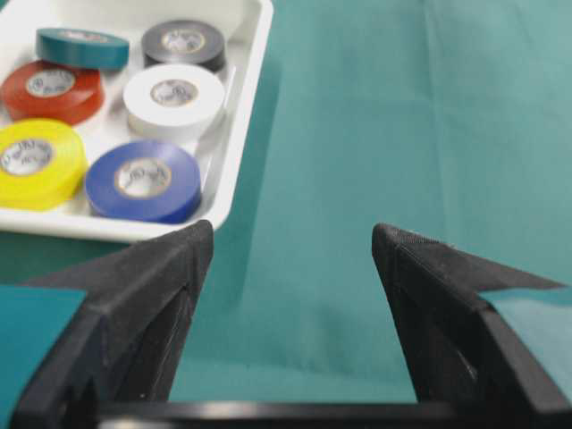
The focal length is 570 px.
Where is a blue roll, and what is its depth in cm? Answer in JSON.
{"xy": [146, 180], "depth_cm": 38.3}
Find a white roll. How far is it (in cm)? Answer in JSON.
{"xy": [173, 100], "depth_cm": 43.7}
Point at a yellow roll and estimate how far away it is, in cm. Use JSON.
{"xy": [42, 156], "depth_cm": 39.2}
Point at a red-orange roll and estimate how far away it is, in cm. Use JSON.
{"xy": [42, 89], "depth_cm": 43.5}
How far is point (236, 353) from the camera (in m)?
0.319
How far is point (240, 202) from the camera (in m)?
0.395
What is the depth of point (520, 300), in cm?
9.5
